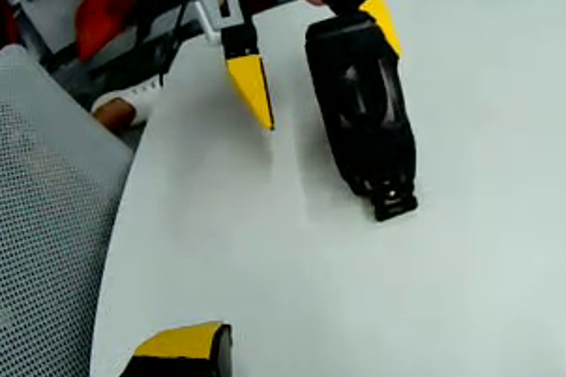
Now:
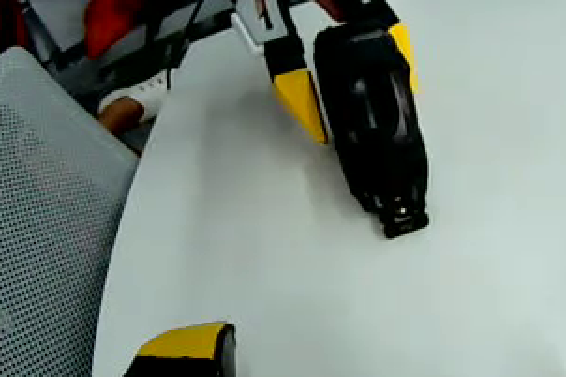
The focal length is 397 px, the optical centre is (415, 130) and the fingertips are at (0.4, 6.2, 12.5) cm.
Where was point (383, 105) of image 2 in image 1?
[372, 92]
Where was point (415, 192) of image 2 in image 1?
[403, 175]
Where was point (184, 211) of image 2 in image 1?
[179, 207]
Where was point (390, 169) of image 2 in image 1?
[379, 152]
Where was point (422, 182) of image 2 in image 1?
[410, 165]
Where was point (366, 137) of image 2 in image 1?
[356, 122]
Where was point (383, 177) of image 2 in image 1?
[372, 161]
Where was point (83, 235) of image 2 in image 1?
[80, 232]
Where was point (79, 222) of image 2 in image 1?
[77, 219]
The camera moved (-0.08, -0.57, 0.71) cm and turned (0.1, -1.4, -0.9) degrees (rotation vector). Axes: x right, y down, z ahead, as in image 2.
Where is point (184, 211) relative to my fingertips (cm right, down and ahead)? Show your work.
In image 1: (179, 207)
Lens distortion: too large to triangulate
Depth by eye ≈ 23.9 cm
Right of the camera ≈ -16.1 cm
Down from the camera ≈ 5.6 cm
From the fingertips = (right, down, depth) − fingertips = (-16.1, 5.6, 23.9) − (0.4, 6.2, 12.5) = (-16.5, -0.6, 11.4) cm
Would closing now pinch that exact spot? no
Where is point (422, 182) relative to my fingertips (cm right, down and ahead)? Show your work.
In image 1: (410, 165)
Lens distortion: too large to triangulate
Depth by eye ≈ 20.7 cm
Right of the camera = (x − centre x) × depth ÷ focal length = (422 − 415) × 20.7 ÷ 397 = 0.4 cm
Down from the camera = (y − centre y) × depth ÷ focal length = (182 − 130) × 20.7 ÷ 397 = 2.7 cm
From the fingertips = (right, down, depth) − fingertips = (0.4, 2.7, 20.7) − (0.4, 6.2, 12.5) = (0.0, -3.5, 8.2) cm
Would closing now pinch that exact spot? no
